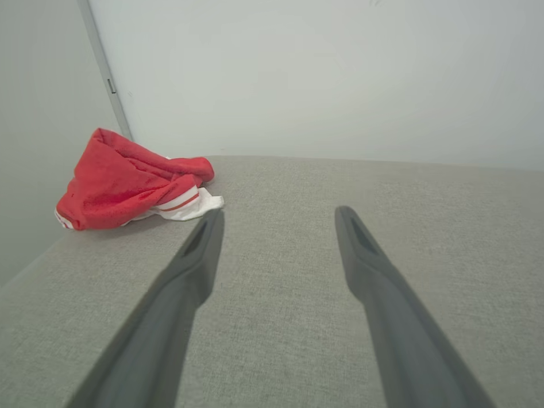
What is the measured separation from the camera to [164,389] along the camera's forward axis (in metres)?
0.063

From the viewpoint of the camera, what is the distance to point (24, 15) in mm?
530

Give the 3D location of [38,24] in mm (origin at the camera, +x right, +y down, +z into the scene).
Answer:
(-466, -356, 558)

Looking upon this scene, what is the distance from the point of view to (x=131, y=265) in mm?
300

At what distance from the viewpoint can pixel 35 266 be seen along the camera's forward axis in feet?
1.069

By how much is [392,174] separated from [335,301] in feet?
0.856

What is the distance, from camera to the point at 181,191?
1.125 ft

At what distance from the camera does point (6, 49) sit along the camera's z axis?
50.9cm

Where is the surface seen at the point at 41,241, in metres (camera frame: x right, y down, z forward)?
(-0.474, 0.077, 0.604)

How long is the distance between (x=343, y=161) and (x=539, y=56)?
442mm

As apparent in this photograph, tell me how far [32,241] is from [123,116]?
15.49 inches

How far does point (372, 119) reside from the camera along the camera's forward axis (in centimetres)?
62.2

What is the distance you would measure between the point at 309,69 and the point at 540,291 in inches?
22.07

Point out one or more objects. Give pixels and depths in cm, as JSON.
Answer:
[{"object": "garment", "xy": [126, 181], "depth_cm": 32.6}]

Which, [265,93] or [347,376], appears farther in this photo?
[265,93]

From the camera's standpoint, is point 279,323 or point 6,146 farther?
point 6,146

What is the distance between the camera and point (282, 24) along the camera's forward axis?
57.6cm

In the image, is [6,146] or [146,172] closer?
[146,172]
